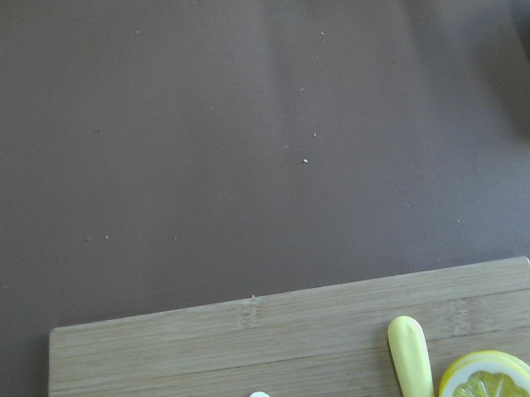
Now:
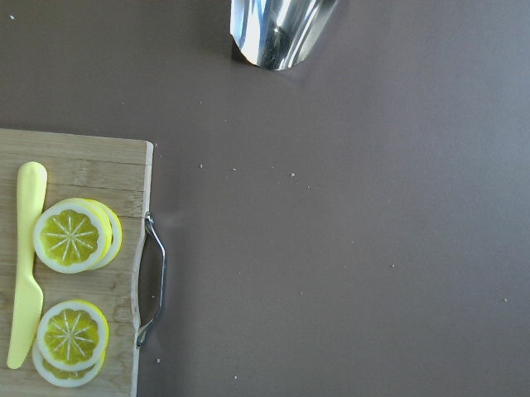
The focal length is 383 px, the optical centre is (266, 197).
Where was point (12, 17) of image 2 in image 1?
[305, 161]
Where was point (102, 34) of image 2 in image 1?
[408, 153]
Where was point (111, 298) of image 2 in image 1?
out of view
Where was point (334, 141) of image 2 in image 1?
out of view
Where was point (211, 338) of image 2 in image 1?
out of view
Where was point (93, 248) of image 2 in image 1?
out of view
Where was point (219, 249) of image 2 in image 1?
out of view
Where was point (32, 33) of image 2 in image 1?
[332, 171]
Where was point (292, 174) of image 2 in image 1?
out of view
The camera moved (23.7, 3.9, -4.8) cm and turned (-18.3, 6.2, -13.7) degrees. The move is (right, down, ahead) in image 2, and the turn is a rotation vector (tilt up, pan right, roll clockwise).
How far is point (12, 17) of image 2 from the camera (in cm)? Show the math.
Match in image 1: (305, 161)
Lens distortion: small
Corrected for the turn = (305, 161) rotated by (18.3, -6.2, 13.7) degrees = (288, 37)
Parallax in x = 288 - 12 = 276 px
Pixels from centre = 288 - 266 = 22 px
Depth = (focal length * move right - pixels from centre * move ahead) / parallax = (383 * 23.7 - 22 * (-4.8)) / 276 = (9077.1 - (-105.6)) / 276 = 9182.7 / 276 = 33.3 cm
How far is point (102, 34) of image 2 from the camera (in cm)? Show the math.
Match in image 1: (408, 153)
Lens distortion: small
Corrected for the turn = (408, 153) rotated by (18.3, -6.2, 13.7) degrees = (393, 58)
Parallax in x = 393 - 102 = 291 px
Pixels from centre = 393 - 266 = 127 px
Depth = (focal length * move right - pixels from centre * move ahead) / parallax = (383 * 23.7 - 127 * (-4.8)) / 291 = (9077.1 - (-609.6)) / 291 = 9686.7 / 291 = 33.3 cm
